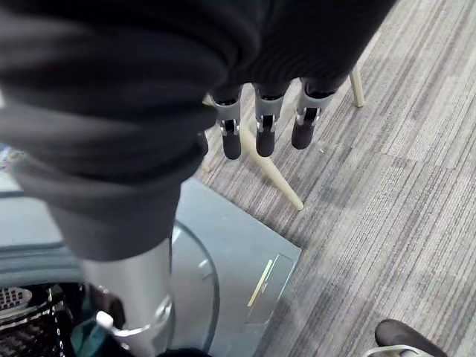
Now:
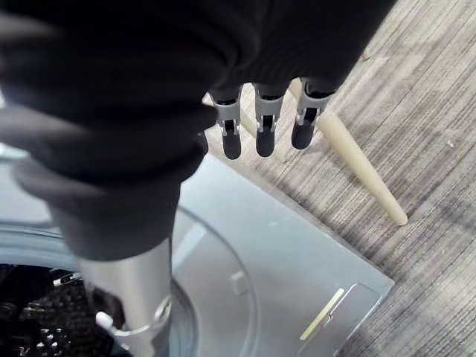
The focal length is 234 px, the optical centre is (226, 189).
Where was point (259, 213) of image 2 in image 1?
[215, 214]
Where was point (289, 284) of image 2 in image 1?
[237, 263]
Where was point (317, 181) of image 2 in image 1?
[239, 185]
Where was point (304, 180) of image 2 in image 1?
[228, 185]
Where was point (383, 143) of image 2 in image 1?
[281, 152]
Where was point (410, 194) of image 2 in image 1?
[302, 187]
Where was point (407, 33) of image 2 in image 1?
hidden
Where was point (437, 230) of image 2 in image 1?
[321, 210]
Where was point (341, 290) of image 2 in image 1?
[270, 261]
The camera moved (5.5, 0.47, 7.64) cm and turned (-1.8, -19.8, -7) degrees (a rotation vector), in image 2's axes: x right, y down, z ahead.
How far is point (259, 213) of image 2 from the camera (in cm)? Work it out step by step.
In image 1: (215, 214)
Lens distortion: small
With the camera's turn undone = (215, 214) rotated by (1.8, 19.8, 7) degrees = (295, 211)
Shift in x = 295 − 259 = 36 px
Pixels from centre = 295 − 226 = 69 px
Depth = (focal length × move right − pixels from centre × move ahead) ÷ shift = (234 × 5.5 − 69 × 7.64) ÷ 36 = (1287 − 527.16) ÷ 36 = 759.84 ÷ 36 = 21.1 cm
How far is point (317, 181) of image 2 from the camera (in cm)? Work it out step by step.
In image 1: (239, 185)
Lens distortion: small
With the camera's turn undone = (239, 185) rotated by (1.8, 19.8, 7) degrees = (326, 184)
Shift in x = 326 − 317 = 9 px, too small to triangulate
Depth by eye ≈ 62.4 cm
